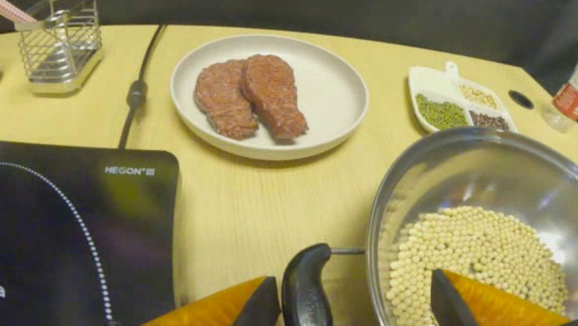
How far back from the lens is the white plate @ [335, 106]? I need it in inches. approx. 13.4in
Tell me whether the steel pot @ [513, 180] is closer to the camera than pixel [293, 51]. yes
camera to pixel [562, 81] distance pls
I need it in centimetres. approx. 57.1cm
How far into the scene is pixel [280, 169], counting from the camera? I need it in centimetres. approx. 27.9cm
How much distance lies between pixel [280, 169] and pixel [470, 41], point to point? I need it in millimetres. approx. 541mm
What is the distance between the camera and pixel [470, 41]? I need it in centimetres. approx. 53.2cm
